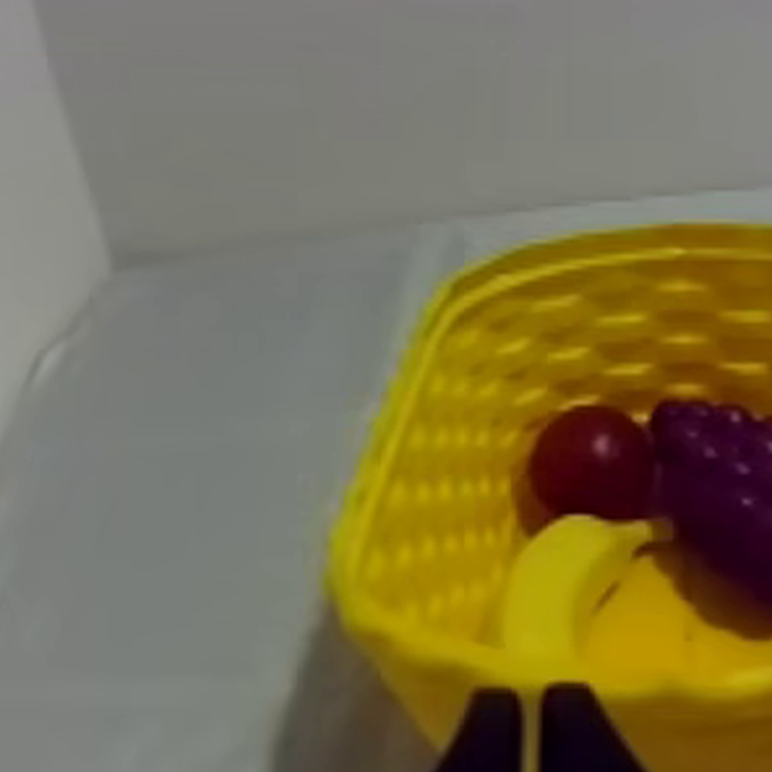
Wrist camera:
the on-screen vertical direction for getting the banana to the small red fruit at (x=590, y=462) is up
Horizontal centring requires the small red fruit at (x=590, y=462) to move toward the left.
